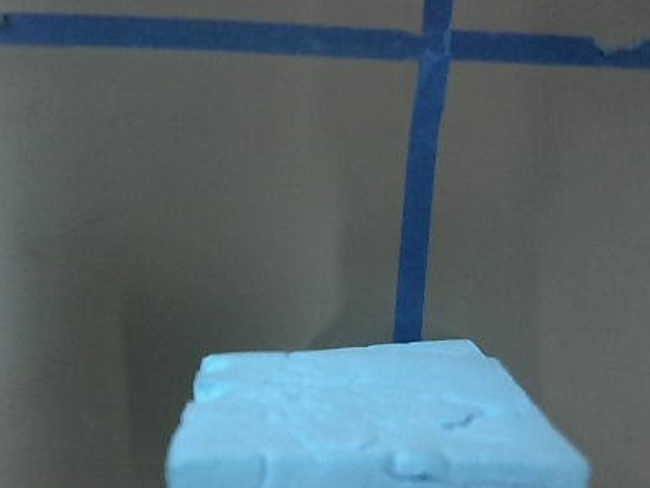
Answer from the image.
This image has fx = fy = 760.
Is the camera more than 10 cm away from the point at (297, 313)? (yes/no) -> yes
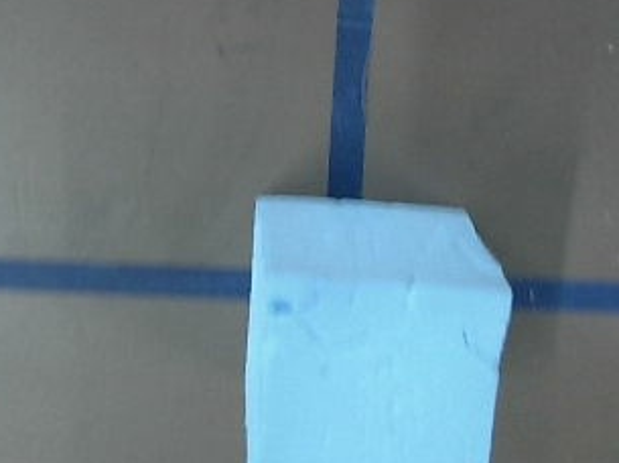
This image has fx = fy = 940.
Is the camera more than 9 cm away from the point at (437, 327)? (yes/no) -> yes
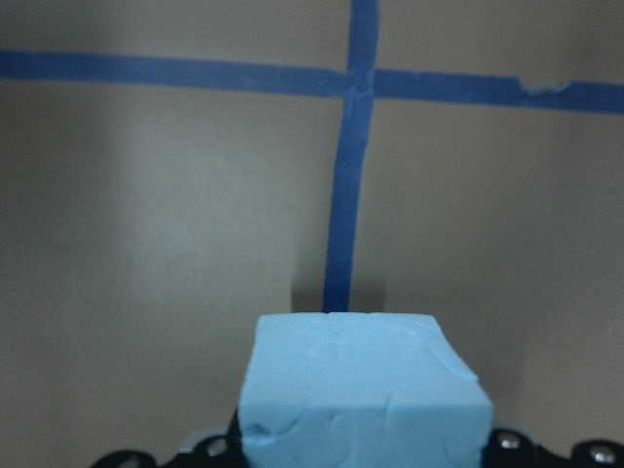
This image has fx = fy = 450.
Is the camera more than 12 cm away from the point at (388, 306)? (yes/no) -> yes
